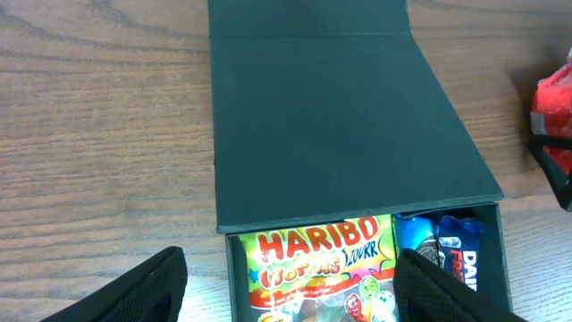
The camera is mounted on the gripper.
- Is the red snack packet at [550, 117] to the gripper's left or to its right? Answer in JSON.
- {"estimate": "right"}
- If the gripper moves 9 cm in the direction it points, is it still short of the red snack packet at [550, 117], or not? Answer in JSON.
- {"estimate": true}
